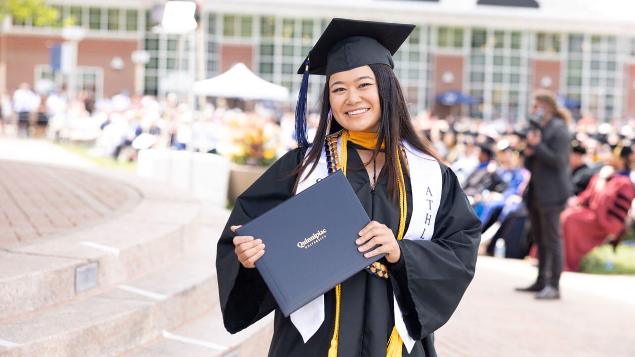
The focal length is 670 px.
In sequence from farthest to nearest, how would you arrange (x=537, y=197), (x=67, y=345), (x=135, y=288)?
(x=537, y=197) > (x=135, y=288) > (x=67, y=345)

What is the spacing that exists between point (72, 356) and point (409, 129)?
6.34 feet

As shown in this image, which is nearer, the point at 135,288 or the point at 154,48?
the point at 135,288

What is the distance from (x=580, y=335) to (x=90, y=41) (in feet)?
116

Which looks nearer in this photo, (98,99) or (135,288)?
(135,288)

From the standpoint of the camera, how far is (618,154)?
9220 millimetres

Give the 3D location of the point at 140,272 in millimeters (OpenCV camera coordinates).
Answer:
(-1128, 602, 4285)

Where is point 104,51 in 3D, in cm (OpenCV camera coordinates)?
(-1172, -698, 3684)

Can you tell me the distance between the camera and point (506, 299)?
21.9ft

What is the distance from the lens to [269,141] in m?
11.9

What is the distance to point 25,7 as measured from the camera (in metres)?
21.6

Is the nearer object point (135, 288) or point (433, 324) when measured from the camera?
point (433, 324)

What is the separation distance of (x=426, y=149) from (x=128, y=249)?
2.34 m

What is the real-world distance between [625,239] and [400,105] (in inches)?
368

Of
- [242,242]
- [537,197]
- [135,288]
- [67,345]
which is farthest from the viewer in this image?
[537,197]

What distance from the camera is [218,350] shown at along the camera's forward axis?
3.67 metres

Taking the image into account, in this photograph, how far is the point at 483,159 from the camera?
11657 millimetres

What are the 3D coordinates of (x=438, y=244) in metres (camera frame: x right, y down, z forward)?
(0.40, 0.22, 2.21)

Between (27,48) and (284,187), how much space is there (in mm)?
37630

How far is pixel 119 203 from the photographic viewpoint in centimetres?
595

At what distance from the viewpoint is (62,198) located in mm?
5909

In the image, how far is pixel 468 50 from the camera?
38.4 m

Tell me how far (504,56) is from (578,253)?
31.1 metres
